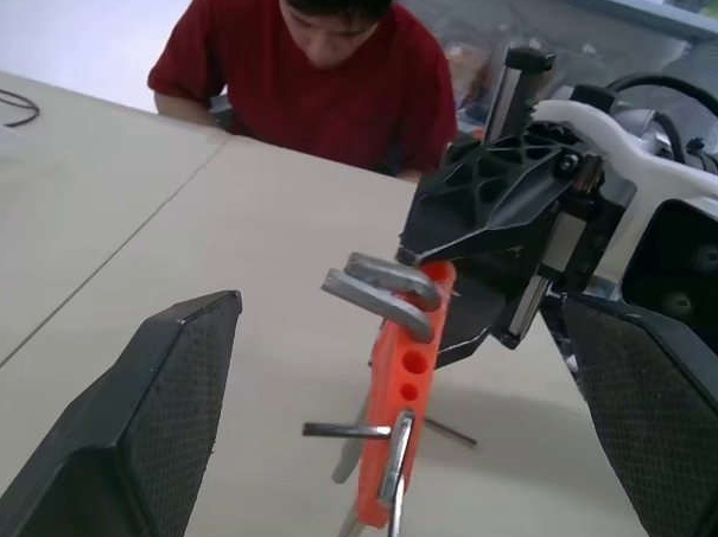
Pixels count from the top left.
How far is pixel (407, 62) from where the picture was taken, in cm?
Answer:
It's roughly 82.1 cm from the lens.
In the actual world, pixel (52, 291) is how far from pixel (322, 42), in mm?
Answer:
Around 589 mm.
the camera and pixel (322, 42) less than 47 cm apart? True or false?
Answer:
false
